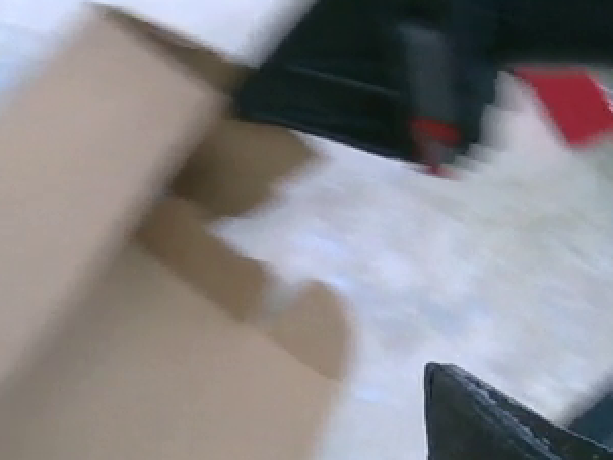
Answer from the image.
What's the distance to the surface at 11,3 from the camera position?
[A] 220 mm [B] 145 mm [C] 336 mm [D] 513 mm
[C]

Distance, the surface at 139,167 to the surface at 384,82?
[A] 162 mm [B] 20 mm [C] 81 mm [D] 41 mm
[C]

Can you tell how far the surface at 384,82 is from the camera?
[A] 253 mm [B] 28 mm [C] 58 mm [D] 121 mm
[A]

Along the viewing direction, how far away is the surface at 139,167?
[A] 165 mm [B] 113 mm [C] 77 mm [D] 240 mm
[D]

